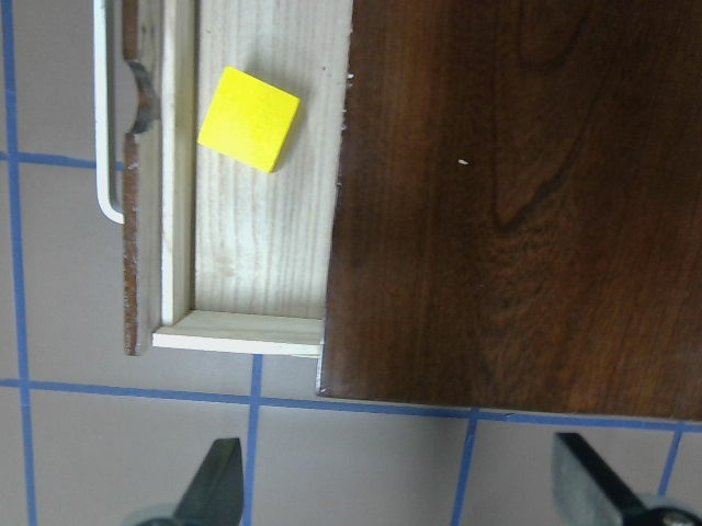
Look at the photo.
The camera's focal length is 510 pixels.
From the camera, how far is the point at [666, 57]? 27.7 cm
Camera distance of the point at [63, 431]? 54.9 cm
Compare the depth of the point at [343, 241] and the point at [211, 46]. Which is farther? the point at [211, 46]
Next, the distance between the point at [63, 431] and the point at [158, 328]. 30.3 cm
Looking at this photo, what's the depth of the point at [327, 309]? 30.2 cm
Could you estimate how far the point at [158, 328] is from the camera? 34.8 cm
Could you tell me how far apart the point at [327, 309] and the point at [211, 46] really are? 19.8 cm
